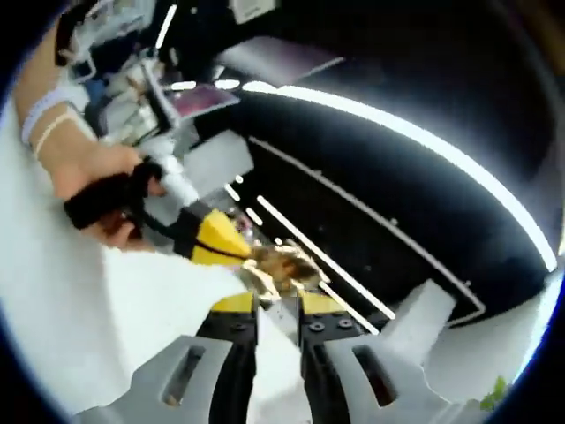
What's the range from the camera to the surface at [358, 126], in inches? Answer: 83.9 in
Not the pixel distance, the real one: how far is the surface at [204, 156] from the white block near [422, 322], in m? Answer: 5.543 m
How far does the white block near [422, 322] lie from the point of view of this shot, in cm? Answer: 171.7 cm
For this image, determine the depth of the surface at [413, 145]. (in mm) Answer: 1612 mm
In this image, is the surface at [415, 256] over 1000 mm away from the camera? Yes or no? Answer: yes
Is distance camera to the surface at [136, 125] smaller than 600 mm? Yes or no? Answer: no
